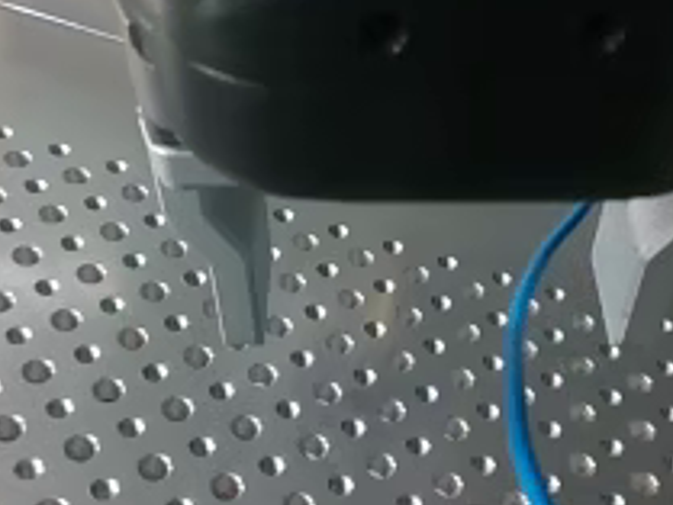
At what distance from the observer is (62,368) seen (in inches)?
10.96

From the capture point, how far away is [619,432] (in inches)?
11.93

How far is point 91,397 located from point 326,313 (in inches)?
3.08

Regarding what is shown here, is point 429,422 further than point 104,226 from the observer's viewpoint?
No

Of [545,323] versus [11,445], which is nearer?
[11,445]

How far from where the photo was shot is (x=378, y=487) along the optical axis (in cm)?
27.2

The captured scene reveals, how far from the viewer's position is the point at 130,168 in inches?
13.42

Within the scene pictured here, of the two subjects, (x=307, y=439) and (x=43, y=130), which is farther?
(x=43, y=130)

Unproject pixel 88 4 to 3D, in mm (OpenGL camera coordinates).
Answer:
(-100, 100, -402)

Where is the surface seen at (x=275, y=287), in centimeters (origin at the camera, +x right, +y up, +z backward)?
(-2.0, -1.1, -31.6)

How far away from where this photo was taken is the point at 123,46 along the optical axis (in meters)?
0.388

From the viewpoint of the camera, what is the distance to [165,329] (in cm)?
29.6

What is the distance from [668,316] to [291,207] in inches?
5.49

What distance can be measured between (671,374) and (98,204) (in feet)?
0.658

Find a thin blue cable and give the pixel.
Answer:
(516, 403)

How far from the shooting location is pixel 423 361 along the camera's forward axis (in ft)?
1.007

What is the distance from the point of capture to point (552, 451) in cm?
29.2

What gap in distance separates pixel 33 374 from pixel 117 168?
0.298 feet
